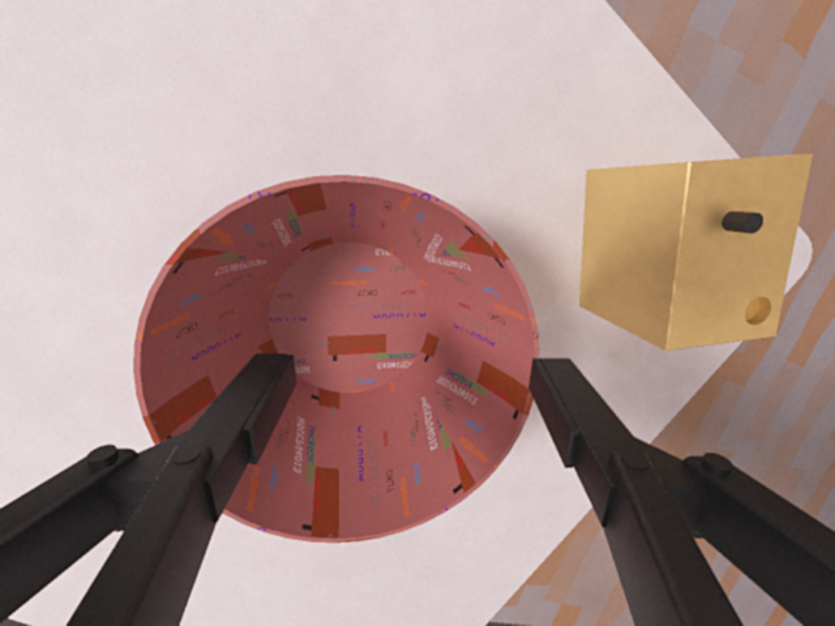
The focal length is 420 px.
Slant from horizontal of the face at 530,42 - 0 degrees
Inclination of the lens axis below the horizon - 71 degrees
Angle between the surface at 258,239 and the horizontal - 69 degrees
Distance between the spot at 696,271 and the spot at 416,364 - 131 mm
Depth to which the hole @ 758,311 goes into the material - 5 mm
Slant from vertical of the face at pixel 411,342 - 90 degrees
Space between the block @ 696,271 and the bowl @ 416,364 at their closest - 57 mm
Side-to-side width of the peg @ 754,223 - 7 mm
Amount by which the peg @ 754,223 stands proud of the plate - 10 mm
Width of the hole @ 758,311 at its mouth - 12 mm
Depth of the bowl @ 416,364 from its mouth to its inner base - 71 mm
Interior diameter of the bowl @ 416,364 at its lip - 134 mm
